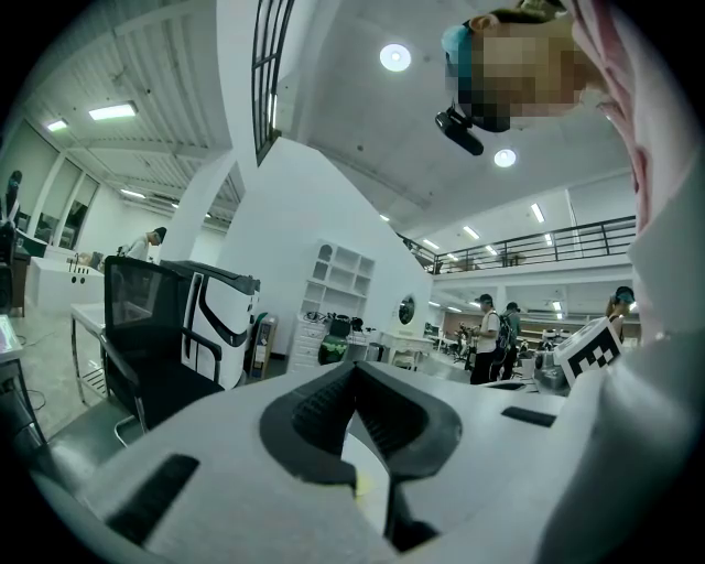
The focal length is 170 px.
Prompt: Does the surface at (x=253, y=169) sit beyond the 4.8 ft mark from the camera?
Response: yes

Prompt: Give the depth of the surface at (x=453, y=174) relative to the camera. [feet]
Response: roughly 14.5 ft

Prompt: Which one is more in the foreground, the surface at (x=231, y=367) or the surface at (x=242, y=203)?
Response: the surface at (x=231, y=367)

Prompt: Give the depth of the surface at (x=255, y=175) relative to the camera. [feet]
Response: roughly 7.0 ft

